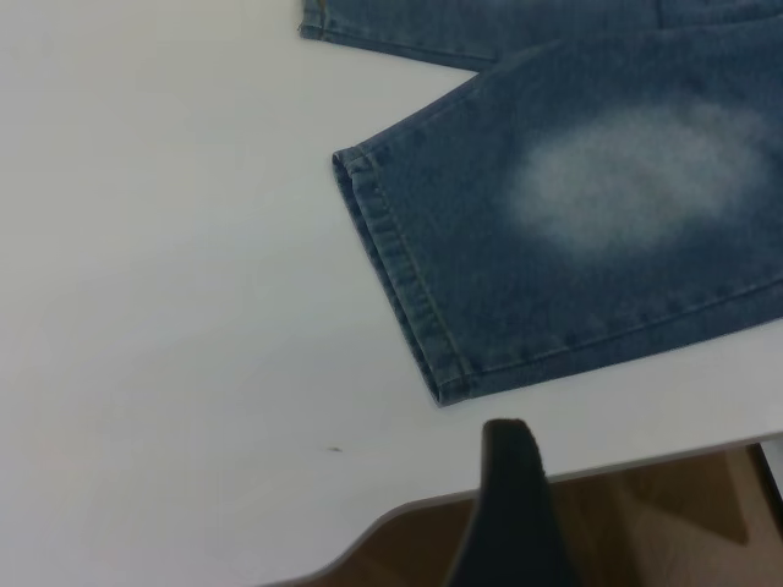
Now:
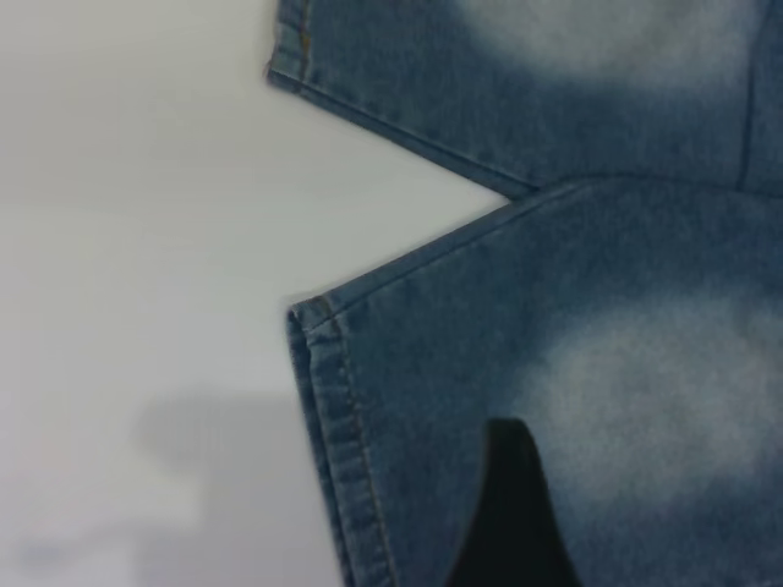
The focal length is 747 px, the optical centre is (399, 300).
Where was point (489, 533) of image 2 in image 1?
on the gripper
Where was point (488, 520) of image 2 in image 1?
on the gripper
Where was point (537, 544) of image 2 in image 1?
on the gripper
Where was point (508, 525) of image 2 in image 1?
on the gripper
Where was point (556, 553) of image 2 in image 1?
on the gripper
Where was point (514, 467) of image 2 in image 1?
on the gripper
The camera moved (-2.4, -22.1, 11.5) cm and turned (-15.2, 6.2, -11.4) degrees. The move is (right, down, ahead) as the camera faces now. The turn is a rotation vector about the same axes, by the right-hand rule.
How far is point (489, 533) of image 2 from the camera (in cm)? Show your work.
In image 1: it moves with the camera, so can't triangulate
Depth by eye ≈ 9.2 cm
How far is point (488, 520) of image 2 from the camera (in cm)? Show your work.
In image 1: it moves with the camera, so can't triangulate
Depth by eye ≈ 9.5 cm
